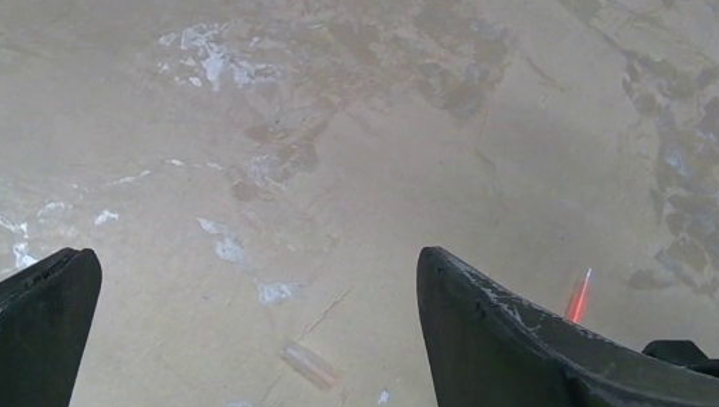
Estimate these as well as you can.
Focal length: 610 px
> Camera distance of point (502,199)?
0.406 metres
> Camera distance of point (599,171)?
0.430 metres
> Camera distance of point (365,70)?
0.394 metres
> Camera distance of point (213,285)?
0.345 metres
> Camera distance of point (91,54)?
0.345 metres
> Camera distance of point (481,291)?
0.116 metres
